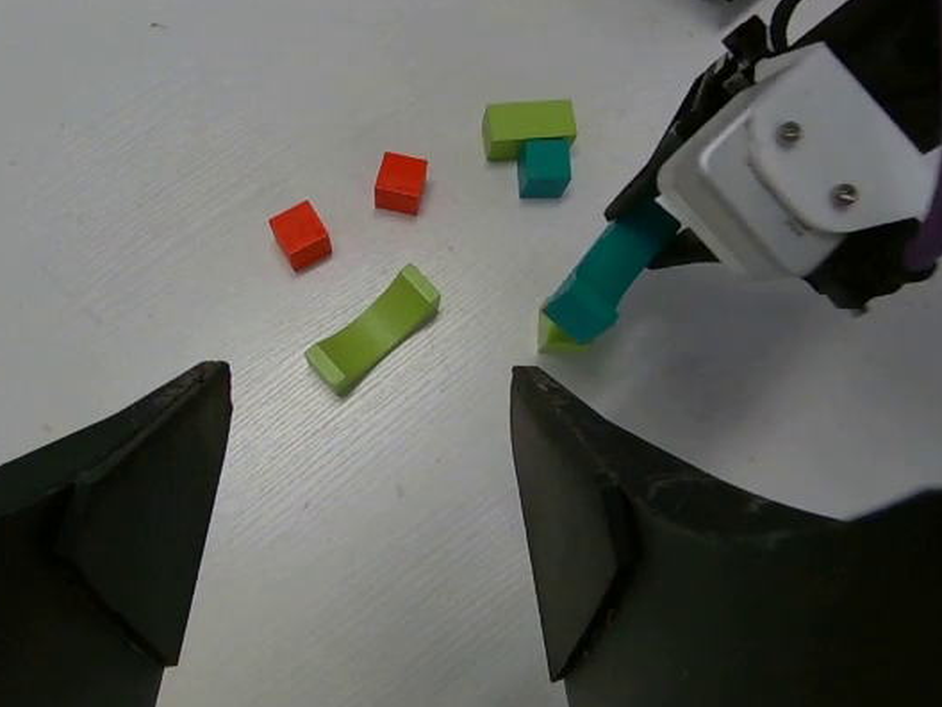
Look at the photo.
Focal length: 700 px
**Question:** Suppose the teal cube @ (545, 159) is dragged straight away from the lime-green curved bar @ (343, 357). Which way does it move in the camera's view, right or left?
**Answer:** Right

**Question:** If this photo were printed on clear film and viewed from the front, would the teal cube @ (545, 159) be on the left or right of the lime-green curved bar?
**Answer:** Right

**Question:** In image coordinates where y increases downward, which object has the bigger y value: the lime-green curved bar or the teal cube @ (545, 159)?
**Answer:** The lime-green curved bar

